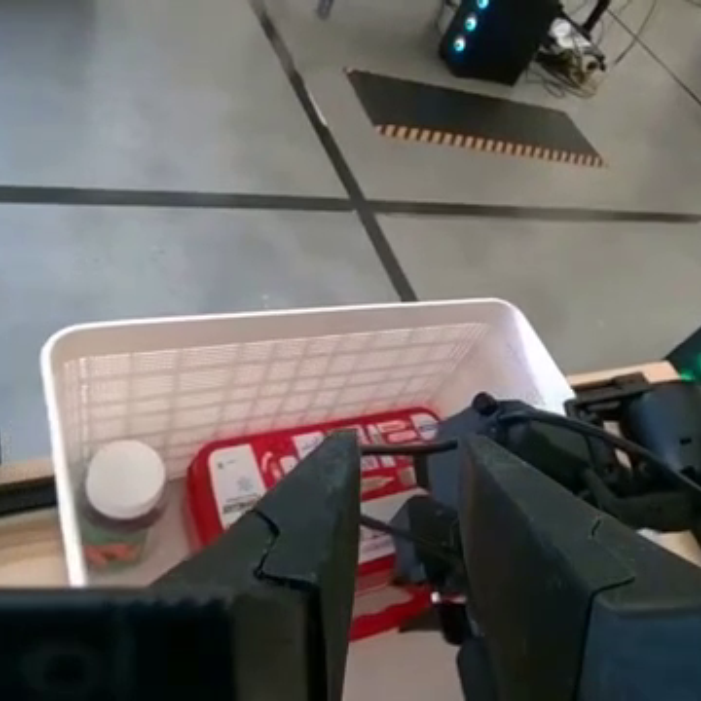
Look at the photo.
Q: To get the white lid centred in the shot as soon as possible, should the camera turn left or right?
A: left
Q: Suppose someone pokes the white lid so it slides left in the picture; does it go toward the centre or away from the centre of the frame?
A: away from the centre
Q: If you pull the red first-aid case at pixel (240, 466) toward the centre of the photo, on which side of it are you, right or left?
A: right
